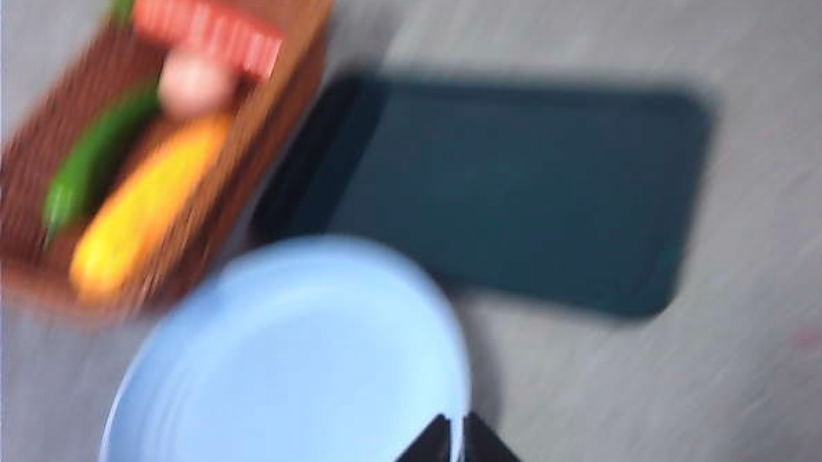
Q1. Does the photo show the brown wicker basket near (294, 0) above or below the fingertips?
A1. In the photo, the brown wicker basket near (294, 0) is above the fingertips.

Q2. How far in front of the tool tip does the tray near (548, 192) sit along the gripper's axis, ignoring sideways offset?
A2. Estimated 0.261 meters.

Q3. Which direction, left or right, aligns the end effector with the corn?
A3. Going by the photo, left.

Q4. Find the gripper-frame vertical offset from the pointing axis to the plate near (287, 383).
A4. The up/down move of the end effector in its own frame that lines it up with the plate near (287, 383) is 0.109 meters down.

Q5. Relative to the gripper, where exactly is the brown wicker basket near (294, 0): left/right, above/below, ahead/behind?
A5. I'd say 0.118 meters left, 0.098 meters up and 0.401 meters forward.

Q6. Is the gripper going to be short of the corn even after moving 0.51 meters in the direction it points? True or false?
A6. False

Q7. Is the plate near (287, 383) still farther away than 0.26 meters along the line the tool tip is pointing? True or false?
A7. False

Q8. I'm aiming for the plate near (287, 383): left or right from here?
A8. Left, that's it.

